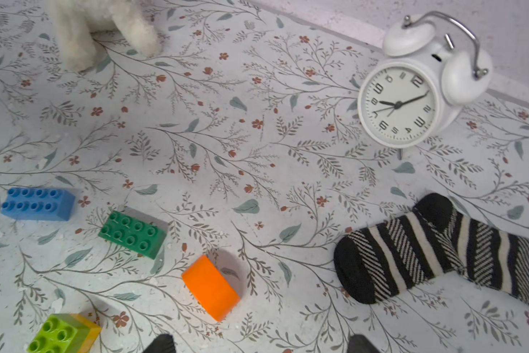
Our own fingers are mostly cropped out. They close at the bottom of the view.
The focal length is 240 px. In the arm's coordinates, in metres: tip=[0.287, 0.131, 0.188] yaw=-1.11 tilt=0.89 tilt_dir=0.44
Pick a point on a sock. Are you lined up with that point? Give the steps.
Sock: at (471, 258)
Going straight down, the gripper lands at: (257, 336)
Gap right in the image ~ 0.258 m
Gap up in the image ~ 0.081 m
Image right, in the arm's axes = (cos(yaw), sin(yaw)) = (cos(-1.11), sin(-1.11)) = (0.445, -0.896)
Image up, in the arm's axes = (-sin(yaw), cos(yaw)) = (0.896, 0.445)
Move = gap right * image right + gap up * image up = 0.258 * (0.445, -0.896) + 0.081 * (0.896, 0.445) = (0.187, -0.195) m
Goal = tip + move = (0.287, 0.131) + (0.187, -0.195) = (0.474, -0.064) m
Length of the move = sqrt(0.187**2 + (-0.195)**2) = 0.270 m
Lined up (within 0.02 m)? 0.270 >= 0.02, so no
